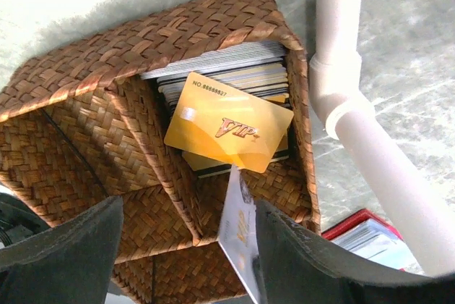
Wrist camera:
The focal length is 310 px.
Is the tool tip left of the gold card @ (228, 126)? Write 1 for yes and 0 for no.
1
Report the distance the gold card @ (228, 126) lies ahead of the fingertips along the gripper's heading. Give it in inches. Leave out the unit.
3.4
